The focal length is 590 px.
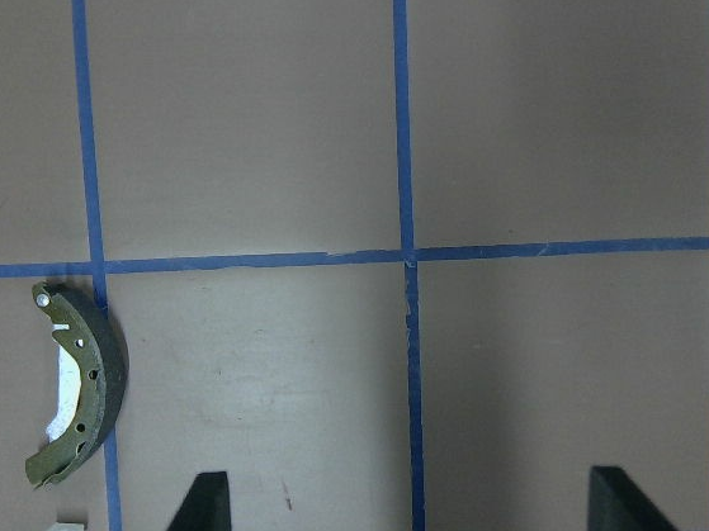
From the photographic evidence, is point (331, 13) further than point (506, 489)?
No

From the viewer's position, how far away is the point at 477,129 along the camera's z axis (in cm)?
44.6

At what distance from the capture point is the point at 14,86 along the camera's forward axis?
0.447m

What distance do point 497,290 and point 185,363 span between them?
0.824 ft

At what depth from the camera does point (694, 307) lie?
45.7 centimetres

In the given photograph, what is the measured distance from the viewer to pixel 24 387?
1.549ft

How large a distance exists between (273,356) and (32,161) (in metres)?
0.235

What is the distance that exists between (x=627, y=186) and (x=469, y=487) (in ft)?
0.877

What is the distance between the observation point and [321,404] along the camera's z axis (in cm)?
47.1

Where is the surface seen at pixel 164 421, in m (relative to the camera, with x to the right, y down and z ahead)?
(-0.151, 0.124, 0.474)

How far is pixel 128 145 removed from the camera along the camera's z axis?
17.76 inches

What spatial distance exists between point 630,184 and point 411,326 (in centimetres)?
20.0

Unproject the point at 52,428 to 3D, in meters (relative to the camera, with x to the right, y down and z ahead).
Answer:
(-0.236, 0.128, 0.466)

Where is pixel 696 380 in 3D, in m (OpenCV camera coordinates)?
(0.272, 0.092, 0.463)

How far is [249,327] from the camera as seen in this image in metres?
0.465

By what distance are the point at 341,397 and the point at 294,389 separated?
0.124 ft

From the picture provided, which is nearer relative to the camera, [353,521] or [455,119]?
[455,119]

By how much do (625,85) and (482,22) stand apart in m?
0.118

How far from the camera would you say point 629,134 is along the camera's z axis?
44.4cm

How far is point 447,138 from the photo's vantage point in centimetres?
44.7
